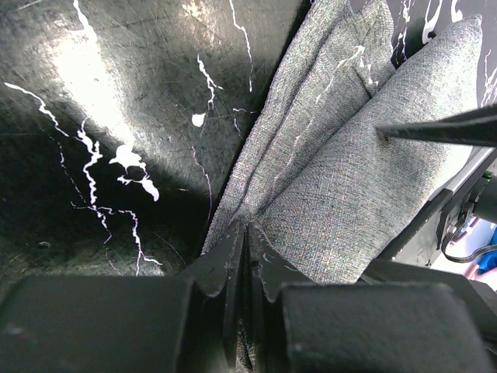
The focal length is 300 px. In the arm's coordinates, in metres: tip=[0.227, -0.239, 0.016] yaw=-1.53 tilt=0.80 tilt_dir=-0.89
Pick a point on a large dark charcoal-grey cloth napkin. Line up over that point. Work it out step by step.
Large dark charcoal-grey cloth napkin: at (331, 189)
Where the gripper would land: (245, 228)
Error right in the picture ≈ 0.036 m
Error up in the picture ≈ 0.020 m
Picture right, in the arm's axes = (cos(yaw), sin(yaw)) = (cos(-1.53), sin(-1.53)) = (0.041, -0.999)
Picture up, in the arm's axes = (-sin(yaw), cos(yaw)) = (0.999, 0.041)
Move = error right · picture right + error up · picture up = 0.036 · (0.041, -0.999) + 0.020 · (0.999, 0.041) = (0.021, -0.035) m
Goal = tip + move = (0.227, -0.239) + (0.021, -0.035) = (0.248, -0.274) m
Distance to move = √(0.021² + (-0.035)²) = 0.041 m
Lined up already (within 0.02 m)? 0.041 ≥ 0.02, so no
